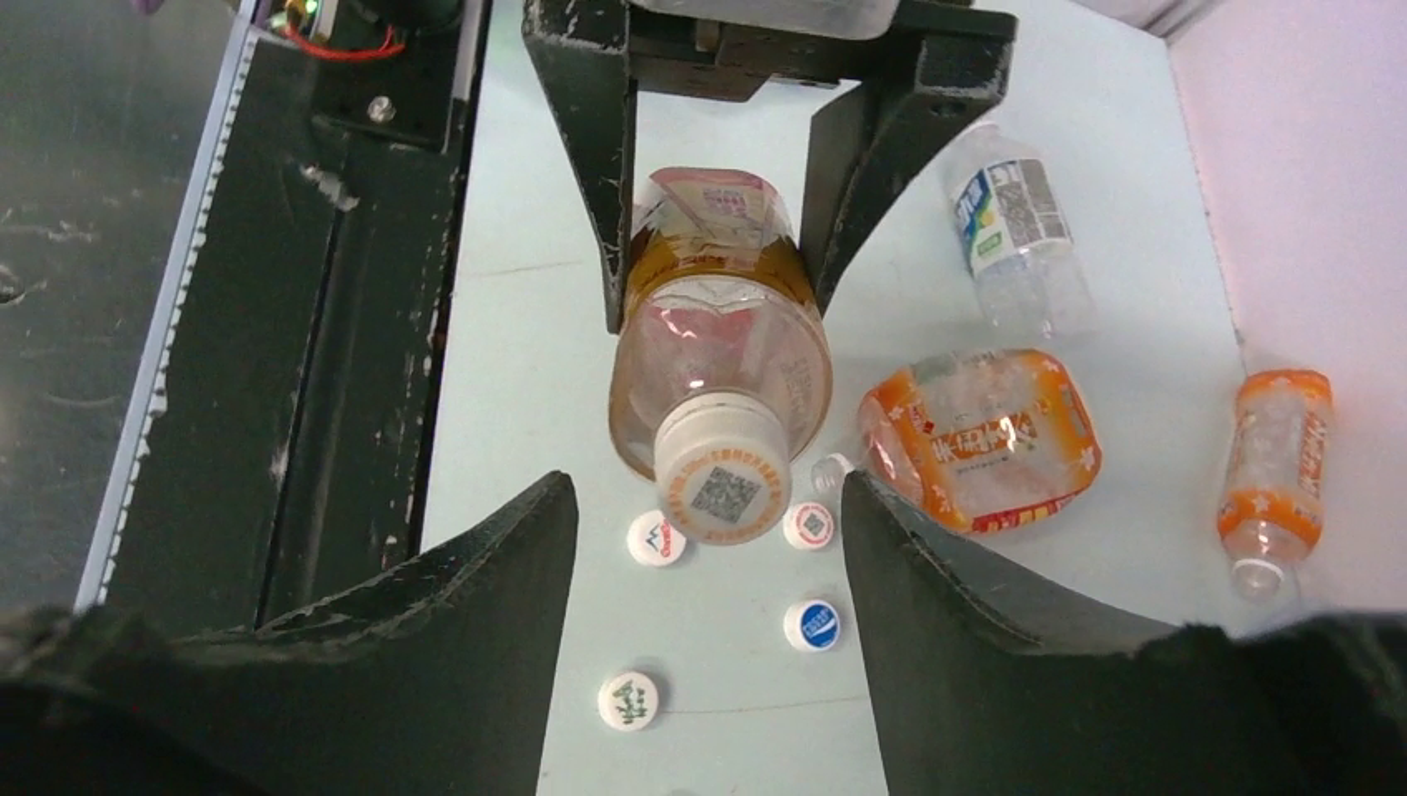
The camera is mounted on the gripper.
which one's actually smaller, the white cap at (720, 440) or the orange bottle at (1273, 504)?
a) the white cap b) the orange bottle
a)
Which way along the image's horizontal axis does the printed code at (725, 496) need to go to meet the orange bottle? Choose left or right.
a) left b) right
b)
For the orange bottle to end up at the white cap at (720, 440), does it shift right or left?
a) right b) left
b)
